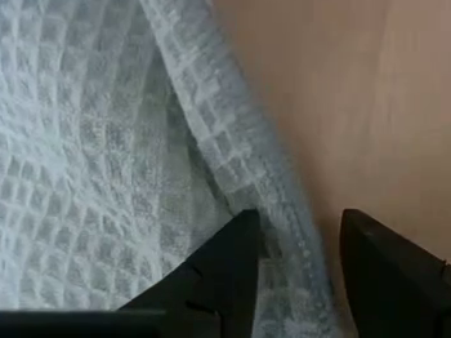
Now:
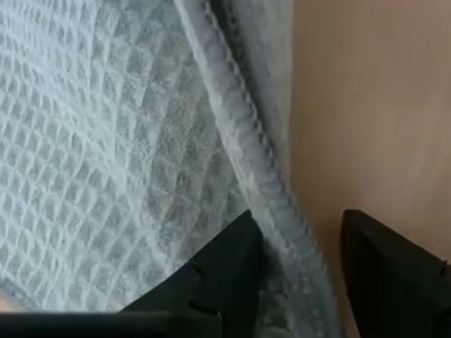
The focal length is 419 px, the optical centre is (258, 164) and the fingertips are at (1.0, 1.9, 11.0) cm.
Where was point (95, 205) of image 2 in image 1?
[33, 197]
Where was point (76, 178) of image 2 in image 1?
[8, 175]
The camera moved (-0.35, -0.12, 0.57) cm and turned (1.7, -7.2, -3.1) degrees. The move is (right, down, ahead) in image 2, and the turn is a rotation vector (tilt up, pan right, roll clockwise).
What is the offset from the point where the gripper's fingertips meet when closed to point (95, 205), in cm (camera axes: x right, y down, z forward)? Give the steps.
Match in image 1: (33, 197)
Lens distortion: small
Corrected for the turn = (33, 197) rotated by (-1.7, 7.2, 3.1) degrees = (95, 197)
Shift in y = 197 - 205 = -8 px, too small to triangulate
Estimated depth ~ 13.3 cm
Right of the camera = (x - centre x) * depth / focal length = (95 - 258) * 13.3 / 419 = -5.2 cm
Down from the camera = (y - centre y) * depth / focal length = (205 - 164) * 13.3 / 419 = 1.3 cm
From the fingertips = (right, down, depth) - fingertips = (-5.2, 1.3, 13.3) - (1.0, 1.9, 11.0) = (-6.2, -0.6, 2.3) cm
Would closing now pinch that exact spot? no
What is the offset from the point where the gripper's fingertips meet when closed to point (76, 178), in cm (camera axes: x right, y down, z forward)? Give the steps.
Match in image 1: (8, 175)
Lens distortion: small
Corrected for the turn = (8, 175) rotated by (-1.7, 7.2, 3.1) degrees = (74, 175)
Shift in y = 175 - 178 = -3 px, too small to triangulate
Estimated depth ~ 13.8 cm
Right of the camera = (x - centre x) * depth / focal length = (76 - 258) * 13.8 / 419 = -6.0 cm
Down from the camera = (y - centre y) * depth / focal length = (178 - 164) * 13.8 / 419 = 0.5 cm
From the fingertips = (right, down, depth) - fingertips = (-6.0, 0.5, 13.8) - (1.0, 1.9, 11.0) = (-7.0, -1.4, 2.8) cm
Would closing now pinch that exact spot? no
